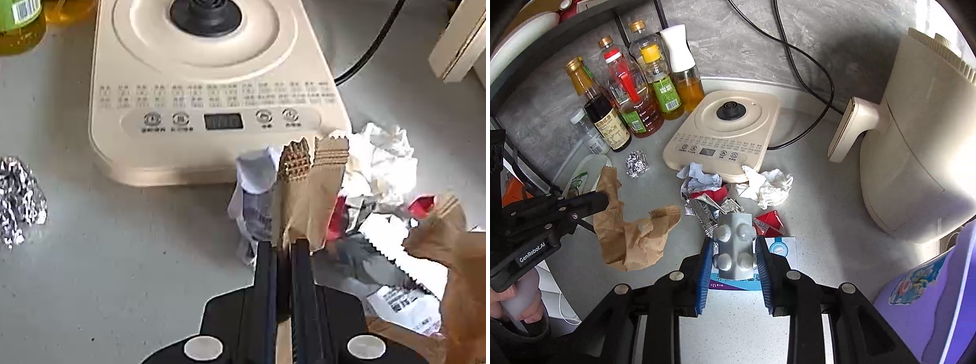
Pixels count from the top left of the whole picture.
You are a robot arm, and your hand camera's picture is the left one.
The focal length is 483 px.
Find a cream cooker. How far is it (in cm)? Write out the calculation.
Location: (211, 70)
Edges: (91, 73), (330, 73)
Apparent span = 330 - 91 = 239 px
True span: about 16.8 cm
Distance = focal length * true span / apparent span = 483 * 16.8 / 239 = 34.0 cm
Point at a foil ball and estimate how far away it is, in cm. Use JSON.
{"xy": [8, 199], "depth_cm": 22.7}
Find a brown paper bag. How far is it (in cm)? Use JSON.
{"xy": [309, 191], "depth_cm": 12.6}
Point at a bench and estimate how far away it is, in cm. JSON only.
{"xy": [136, 289], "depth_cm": 24.7}
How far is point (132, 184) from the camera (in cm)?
27.1
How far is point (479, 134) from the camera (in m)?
0.382
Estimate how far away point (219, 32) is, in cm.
34.8
